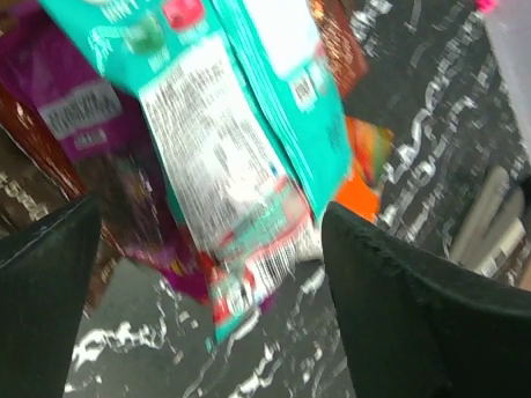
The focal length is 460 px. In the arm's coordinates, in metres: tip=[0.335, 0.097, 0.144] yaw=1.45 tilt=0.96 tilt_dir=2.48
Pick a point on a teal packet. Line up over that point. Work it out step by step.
Teal packet: pixel (200, 67)
Going straight down, the gripper lands at: (205, 207)
Offset right in the image ≈ 0.002 m
Offset up in the image ≈ 0.046 m
Image right, in the arm's axes = (cos(yaw), sin(yaw)) = (cos(1.45), sin(1.45)) = (0.121, 0.993)
Image up, in the arm's axes = (-sin(yaw), cos(yaw)) = (-0.993, 0.121)
Move = offset right · image right + offset up · image up = 0.002 · (0.121, 0.993) + 0.046 · (-0.993, 0.121) = (-0.045, 0.008) m
Goal = tip + move = (0.335, 0.097) + (-0.045, 0.008) = (0.290, 0.105) m
Length of the move = √((-0.045)² + 0.008²) = 0.046 m
Lined up to begin with (within 0.02 m)? 0.046 ≥ 0.02, so no
